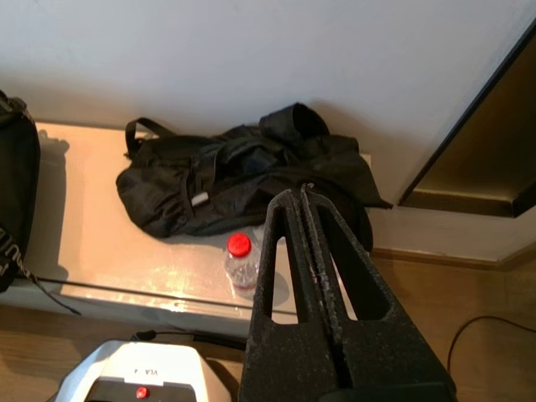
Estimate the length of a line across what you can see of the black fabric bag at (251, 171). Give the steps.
Physical span ~ 45.0 cm
Endpoints: (130, 164), (373, 179)
Span in the image = sqrt((373 - 130)**2 + (179 - 164)**2) = 243 px
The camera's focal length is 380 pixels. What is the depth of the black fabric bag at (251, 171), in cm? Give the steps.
Depth = focal length * physical span / span in the image = 380 * 45.0 / 243 = 70.4 cm
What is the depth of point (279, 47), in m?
0.60
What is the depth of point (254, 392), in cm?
7.0
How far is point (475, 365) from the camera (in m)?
1.34
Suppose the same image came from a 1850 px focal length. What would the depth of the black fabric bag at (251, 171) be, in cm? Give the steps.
Depth = focal length * physical span / span in the image = 1850 * 45.0 / 243 = 342.6 cm
